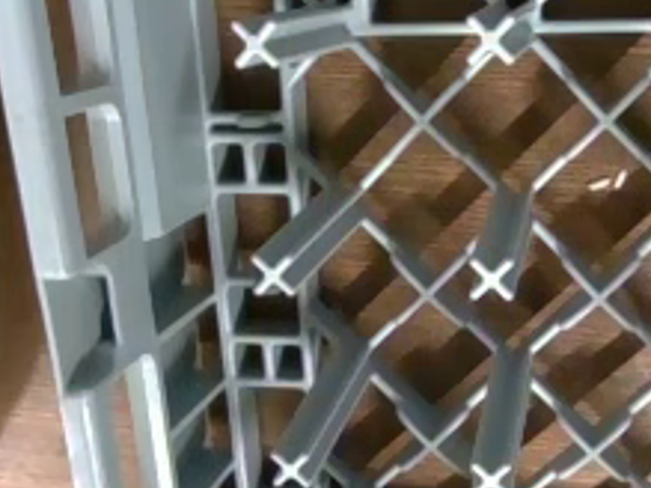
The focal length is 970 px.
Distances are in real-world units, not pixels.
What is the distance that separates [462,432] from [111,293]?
5.20 inches

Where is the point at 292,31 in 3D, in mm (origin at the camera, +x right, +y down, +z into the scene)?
(-7, -50, 240)

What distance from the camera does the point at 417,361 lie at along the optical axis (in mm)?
333

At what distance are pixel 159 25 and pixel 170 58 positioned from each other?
0.038 feet

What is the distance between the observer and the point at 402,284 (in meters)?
0.33

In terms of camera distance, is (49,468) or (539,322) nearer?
(539,322)

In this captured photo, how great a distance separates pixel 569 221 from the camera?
0.31 m

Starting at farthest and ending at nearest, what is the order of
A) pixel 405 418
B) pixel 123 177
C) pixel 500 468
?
pixel 405 418
pixel 123 177
pixel 500 468

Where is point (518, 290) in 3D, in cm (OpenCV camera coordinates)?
(6.5, 1.5, 31.7)

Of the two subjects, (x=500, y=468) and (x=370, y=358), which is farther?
(x=370, y=358)

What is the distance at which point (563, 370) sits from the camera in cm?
32.1

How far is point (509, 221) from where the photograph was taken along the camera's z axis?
10.19 inches

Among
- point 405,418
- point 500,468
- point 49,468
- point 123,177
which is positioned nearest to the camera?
point 500,468

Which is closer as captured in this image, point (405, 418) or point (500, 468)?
point (500, 468)

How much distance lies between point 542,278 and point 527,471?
2.81 inches

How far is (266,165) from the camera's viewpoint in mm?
321

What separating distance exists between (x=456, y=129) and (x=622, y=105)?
0.05 metres

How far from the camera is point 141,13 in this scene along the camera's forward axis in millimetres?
274

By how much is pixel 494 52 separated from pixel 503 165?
1.40 inches

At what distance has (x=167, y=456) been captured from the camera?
0.30 meters

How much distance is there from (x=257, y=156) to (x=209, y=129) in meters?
0.02

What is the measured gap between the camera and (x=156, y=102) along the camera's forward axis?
28.4 centimetres

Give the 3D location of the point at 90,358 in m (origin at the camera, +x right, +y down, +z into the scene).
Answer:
(-0.062, 0.031, 0.262)
